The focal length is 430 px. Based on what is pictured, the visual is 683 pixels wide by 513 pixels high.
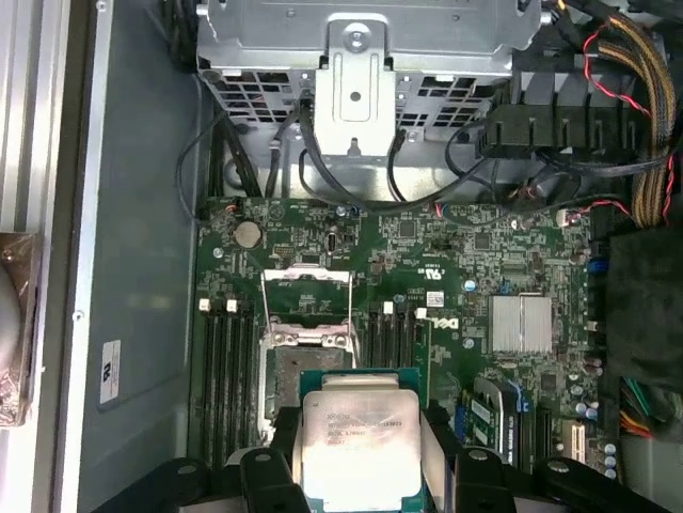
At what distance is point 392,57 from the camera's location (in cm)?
25.6

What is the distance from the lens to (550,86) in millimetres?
254

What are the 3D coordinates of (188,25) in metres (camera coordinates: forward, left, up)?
(0.251, 0.090, 0.141)

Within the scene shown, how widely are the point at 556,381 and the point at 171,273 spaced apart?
0.957 ft

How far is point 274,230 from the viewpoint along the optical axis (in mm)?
329

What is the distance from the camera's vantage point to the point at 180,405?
0.312 m

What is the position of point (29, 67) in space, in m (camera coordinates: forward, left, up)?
(0.360, 0.266, 0.166)

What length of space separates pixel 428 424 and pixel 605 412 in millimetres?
243

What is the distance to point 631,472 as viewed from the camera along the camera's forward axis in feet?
1.001

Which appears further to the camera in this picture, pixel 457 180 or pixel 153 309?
pixel 457 180

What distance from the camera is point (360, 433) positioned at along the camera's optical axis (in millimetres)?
154

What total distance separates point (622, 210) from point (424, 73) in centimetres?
16.5

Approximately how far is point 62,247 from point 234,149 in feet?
0.608

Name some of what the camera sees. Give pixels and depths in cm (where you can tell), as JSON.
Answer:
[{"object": "cpu cover", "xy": [305, 275]}, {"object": "green motherboard", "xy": [470, 268], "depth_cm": 32.5}]

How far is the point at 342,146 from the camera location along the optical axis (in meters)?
0.250

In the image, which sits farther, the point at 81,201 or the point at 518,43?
the point at 518,43

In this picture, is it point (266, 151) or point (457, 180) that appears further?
point (266, 151)

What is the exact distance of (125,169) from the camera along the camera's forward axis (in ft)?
0.695
